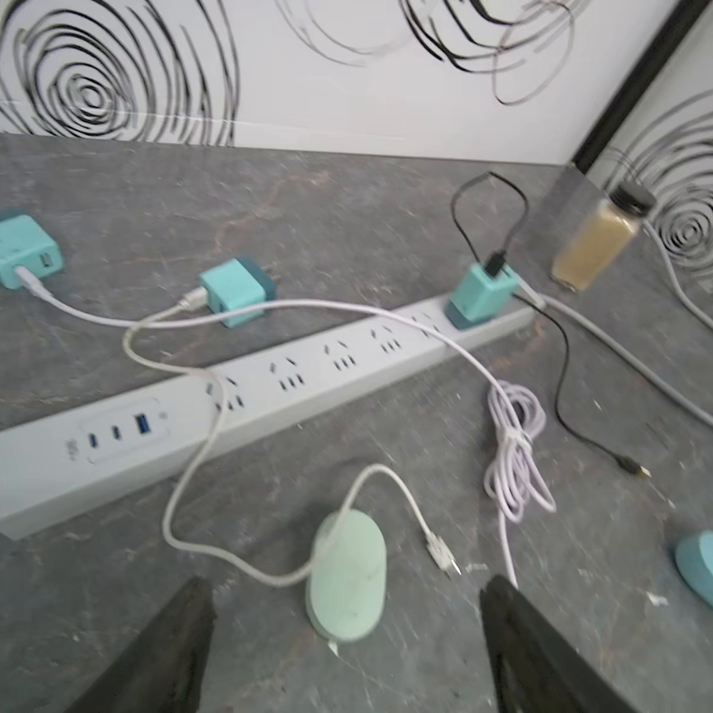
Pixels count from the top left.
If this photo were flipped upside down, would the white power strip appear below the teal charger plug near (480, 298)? no
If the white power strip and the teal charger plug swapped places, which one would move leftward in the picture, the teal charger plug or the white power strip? the teal charger plug
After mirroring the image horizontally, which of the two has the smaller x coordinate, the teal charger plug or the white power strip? the teal charger plug
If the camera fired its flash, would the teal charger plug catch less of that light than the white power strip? yes
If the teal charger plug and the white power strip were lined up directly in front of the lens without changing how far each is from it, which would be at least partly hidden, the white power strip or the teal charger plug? the teal charger plug
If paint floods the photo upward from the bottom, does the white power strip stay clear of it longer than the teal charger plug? no
